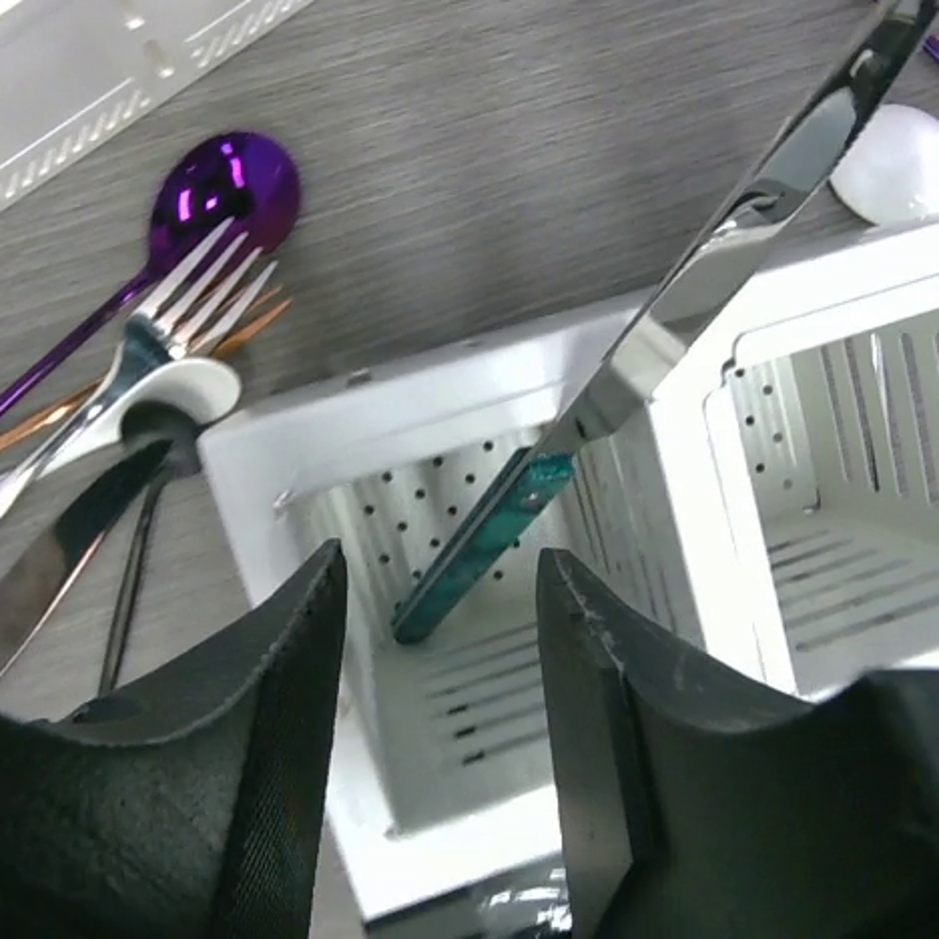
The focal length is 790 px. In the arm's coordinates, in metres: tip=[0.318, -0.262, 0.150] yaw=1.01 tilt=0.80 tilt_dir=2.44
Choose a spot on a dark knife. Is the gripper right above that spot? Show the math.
Dark knife: at (31, 590)
Spot straight below the gripper: (406, 494)
Error right in the image ≈ -0.127 m
Error up in the image ≈ -0.033 m
Image right, in the arm's axes = (cos(yaw), sin(yaw)) = (cos(1.01), sin(1.01)) = (0.532, 0.847)
Image up, in the arm's axes = (-sin(yaw), cos(yaw)) = (-0.847, 0.532)
Move = error right × image right + error up × image up = -0.127 × (0.532, 0.847) + (-0.033) × (-0.847, 0.532) = (-0.040, -0.125) m
Goal = tip + move = (0.318, -0.262) + (-0.040, -0.125) = (0.278, -0.387) m
Length of the move = √((-0.040)² + (-0.125)²) = 0.131 m
Lined up (within 0.02 m)? 0.131 ≥ 0.02, so no
